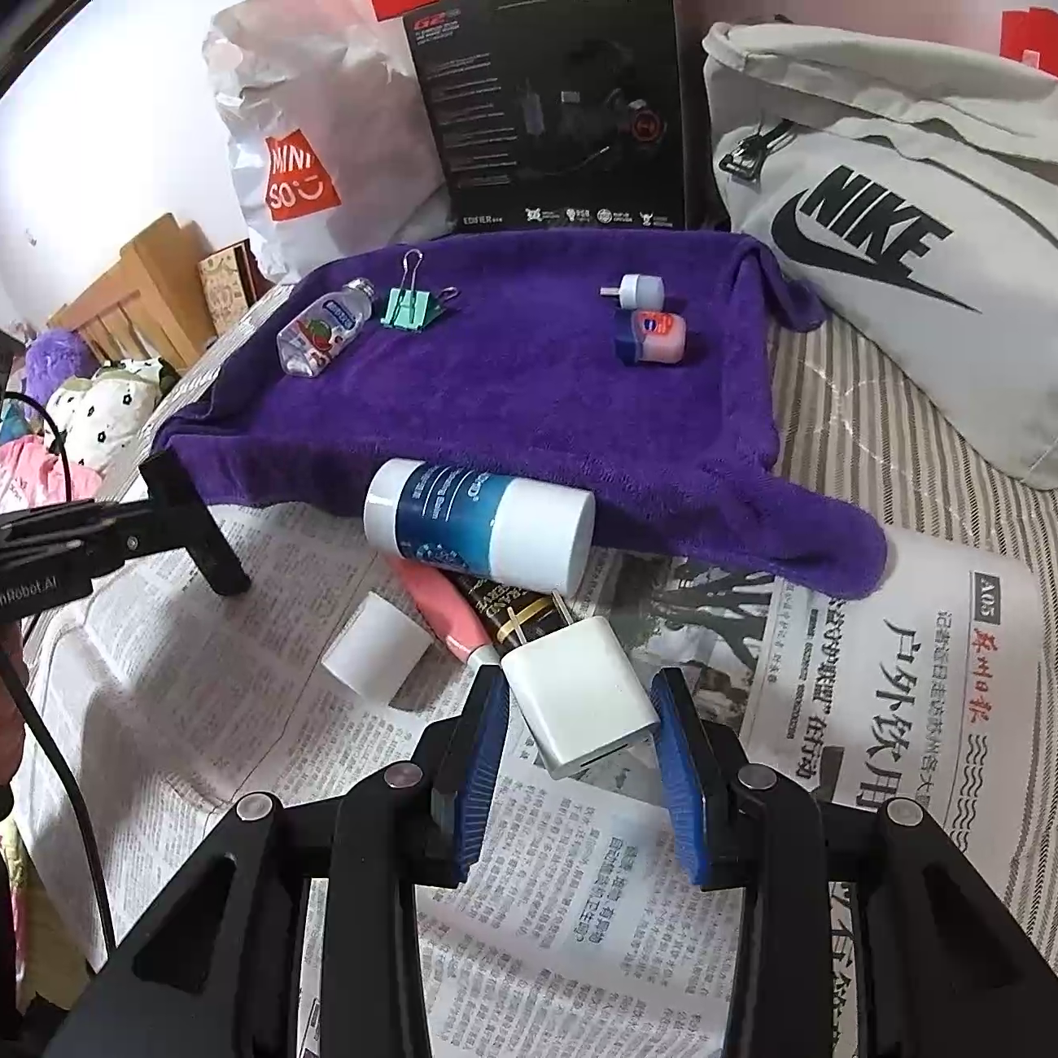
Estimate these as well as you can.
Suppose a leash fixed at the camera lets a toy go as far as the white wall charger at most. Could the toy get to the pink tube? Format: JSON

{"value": "no"}

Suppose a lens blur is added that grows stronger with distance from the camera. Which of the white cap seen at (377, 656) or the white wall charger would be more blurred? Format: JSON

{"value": "the white cap"}

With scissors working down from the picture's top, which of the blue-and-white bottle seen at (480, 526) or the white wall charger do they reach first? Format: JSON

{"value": "the blue-and-white bottle"}

